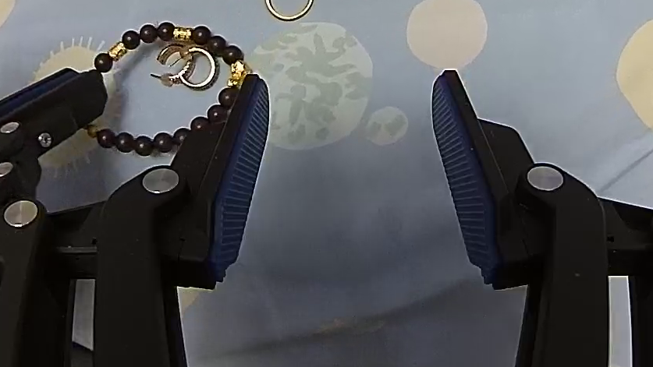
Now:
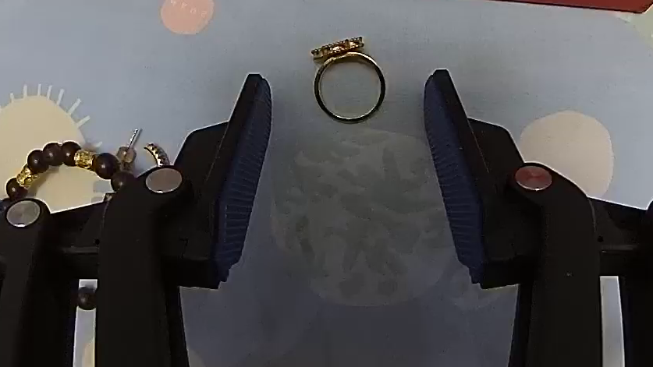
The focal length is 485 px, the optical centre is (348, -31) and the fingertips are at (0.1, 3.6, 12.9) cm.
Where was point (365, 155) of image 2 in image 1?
[302, 40]
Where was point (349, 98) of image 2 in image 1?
[289, 4]
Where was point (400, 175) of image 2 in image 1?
[326, 50]
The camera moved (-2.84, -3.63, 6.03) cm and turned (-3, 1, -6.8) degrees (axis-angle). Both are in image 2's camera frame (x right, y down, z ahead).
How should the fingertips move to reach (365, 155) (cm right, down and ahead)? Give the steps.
Match in image 1: (302, 40)
Lens distortion: small
Without the rotation = (302, 40) rotated by (3, -1, 6.8) degrees = (287, 8)
Parallax in y = 8 - 155 = -147 px
Pixels from centre = 8 - (-31) = 39 px
Depth = (focal length * move down - pixels from centre * move ahead) / parallax = (485 * (-3.63) - 39 * 6.03) / (-147) = (-1760.55 - 235.17) / (-147) = -1995.72 / (-147) = 13.6 cm
Right of the camera: about 0.5 cm
Down from the camera: about 5.5 cm
Offset = (right, down, depth) - fingertips = (0.5, 5.5, 13.6) - (0.1, 3.6, 12.9) = (0.4, 1.9, 0.7) cm
If I closed now, would that point be between the fingertips? no
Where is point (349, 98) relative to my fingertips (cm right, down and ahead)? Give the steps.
Match in image 1: (289, 4)
Lens distortion: small
Without the rotation = (289, 4) rotated by (3, -1, 6.8) degrees = (278, -29)
Parallax in y = -29 - 98 = -127 px
Pixels from centre = -29 - (-31) = 2 px
Depth = (focal length * move down - pixels from centre * move ahead) / parallax = (485 * (-3.63) - 2 * 6.03) / (-127) = (-1760.55 - 12.06) / (-127) = -1772.61 / (-127) = 14.0 cm
Right of the camera = (x - centre x) * depth / focal length = (349 - 348) * 14.0 / 485 = 0.0 cm
Down from the camera = (y - centre y) * depth / focal length = (98 - (-31)) * 14.0 / 485 = 3.7 cm
Offset = (right, down, depth) - fingertips = (0.0, 3.7, 14.0) - (0.1, 3.6, 12.9) = (-0.1, 0.1, 1.1) cm
If I closed now, would that point be between the fingertips? maybe
